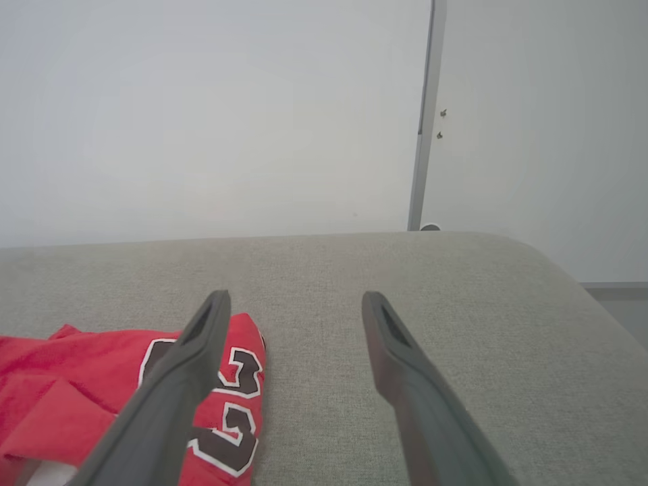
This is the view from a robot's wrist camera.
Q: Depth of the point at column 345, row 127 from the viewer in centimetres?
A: 55.8 cm
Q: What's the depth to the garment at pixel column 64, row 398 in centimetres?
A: 16.8 cm
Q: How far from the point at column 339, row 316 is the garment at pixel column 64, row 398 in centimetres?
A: 20.7 cm
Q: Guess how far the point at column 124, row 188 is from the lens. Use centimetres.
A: 56.3 cm
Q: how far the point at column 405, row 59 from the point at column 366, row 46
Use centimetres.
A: 6.3 cm
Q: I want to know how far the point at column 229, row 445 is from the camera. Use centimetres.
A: 16.8 cm
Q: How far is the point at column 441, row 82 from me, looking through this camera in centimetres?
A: 53.1 cm
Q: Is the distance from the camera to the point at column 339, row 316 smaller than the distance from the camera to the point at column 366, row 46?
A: yes
